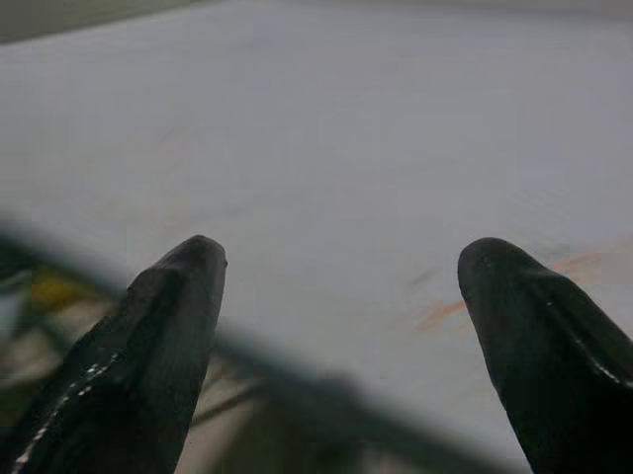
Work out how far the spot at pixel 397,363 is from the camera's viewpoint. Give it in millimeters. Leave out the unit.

150

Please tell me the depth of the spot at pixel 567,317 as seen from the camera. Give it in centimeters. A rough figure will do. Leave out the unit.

7

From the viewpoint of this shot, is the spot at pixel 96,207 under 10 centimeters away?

no

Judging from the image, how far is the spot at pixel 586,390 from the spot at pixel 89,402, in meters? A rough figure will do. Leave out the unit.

0.07

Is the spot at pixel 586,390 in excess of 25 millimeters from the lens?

yes

